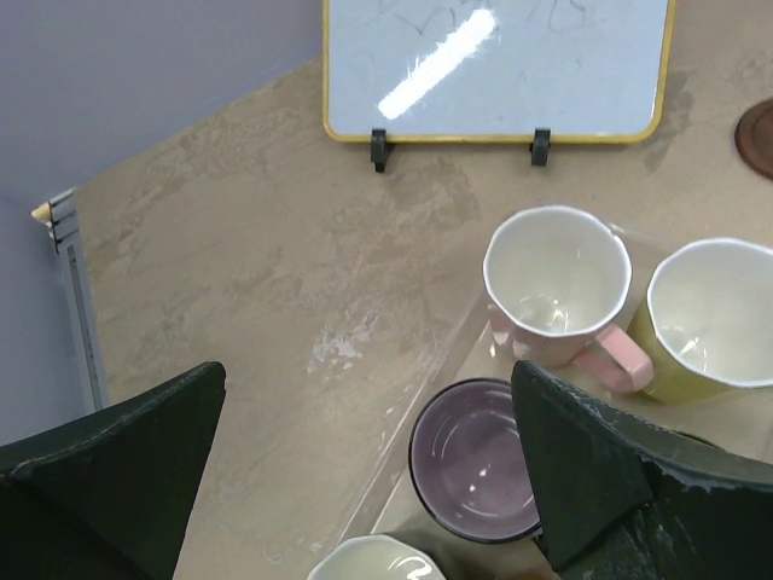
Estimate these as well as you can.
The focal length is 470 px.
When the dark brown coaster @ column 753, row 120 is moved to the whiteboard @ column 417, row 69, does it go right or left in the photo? left
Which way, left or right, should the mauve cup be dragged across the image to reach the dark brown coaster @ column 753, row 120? right
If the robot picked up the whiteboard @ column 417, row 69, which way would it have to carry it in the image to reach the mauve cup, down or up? down
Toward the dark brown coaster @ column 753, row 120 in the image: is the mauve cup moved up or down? up
